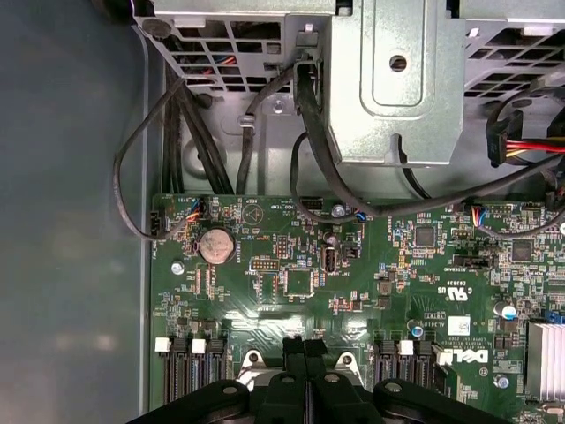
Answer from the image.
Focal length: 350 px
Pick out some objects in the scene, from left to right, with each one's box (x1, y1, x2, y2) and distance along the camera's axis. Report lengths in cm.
- perforated metal drive cage: [135, 0, 565, 166], 12.4 cm
- green circuit board: [149, 194, 565, 423], 20.8 cm
- black memory slot: [175, 354, 186, 398], 20.2 cm
- black cable: [177, 87, 234, 194], 21.2 cm
- black memory slot: [191, 354, 202, 391], 20.3 cm
- black cable: [236, 67, 294, 194], 18.8 cm
- black cable: [290, 132, 358, 224], 20.5 cm
- black cable: [297, 68, 561, 217], 13.6 cm
- black memory slot: [397, 355, 415, 382], 20.3 cm
- black cable: [402, 168, 432, 199], 21.0 cm
- black memory slot: [415, 356, 432, 389], 20.1 cm
- black cable: [477, 206, 565, 239], 19.5 cm
- silver heat sink: [526, 323, 565, 401], 19.7 cm

